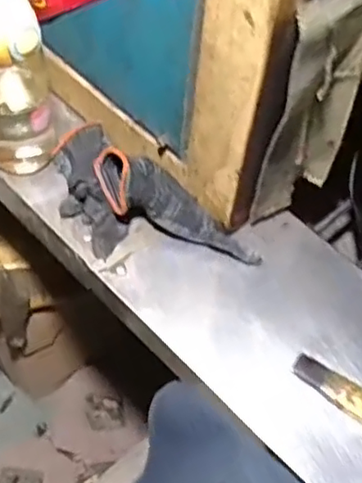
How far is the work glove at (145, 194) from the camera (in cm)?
63.7
